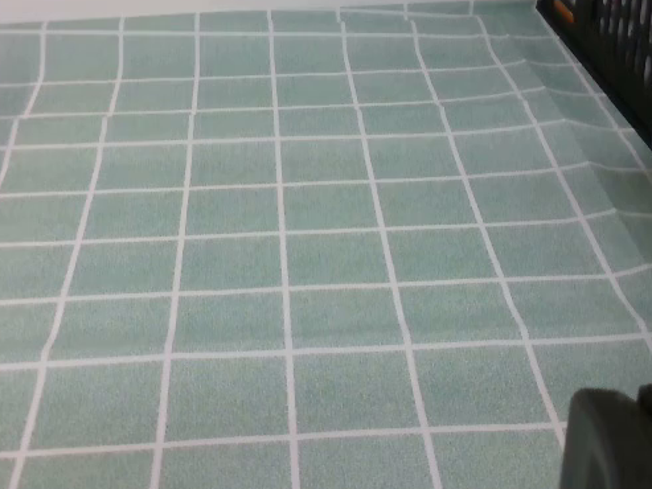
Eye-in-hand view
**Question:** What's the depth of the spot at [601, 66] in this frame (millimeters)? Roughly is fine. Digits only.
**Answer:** 526

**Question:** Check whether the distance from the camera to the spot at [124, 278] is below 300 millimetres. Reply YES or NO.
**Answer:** NO

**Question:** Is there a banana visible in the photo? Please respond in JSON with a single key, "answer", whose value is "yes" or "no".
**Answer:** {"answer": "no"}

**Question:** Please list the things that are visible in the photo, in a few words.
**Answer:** Checked green cloth, black slotted object, dark object at lower right

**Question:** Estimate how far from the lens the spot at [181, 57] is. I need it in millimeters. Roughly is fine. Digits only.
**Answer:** 547

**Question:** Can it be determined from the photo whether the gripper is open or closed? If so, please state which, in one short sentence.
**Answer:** It cannot be determined from the photo whether the gripper is open or closed.

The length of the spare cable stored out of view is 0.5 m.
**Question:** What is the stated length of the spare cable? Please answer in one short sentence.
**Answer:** The stated length of the spare cable is 0.5 m.

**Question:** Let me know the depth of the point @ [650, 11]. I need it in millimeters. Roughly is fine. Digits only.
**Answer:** 465

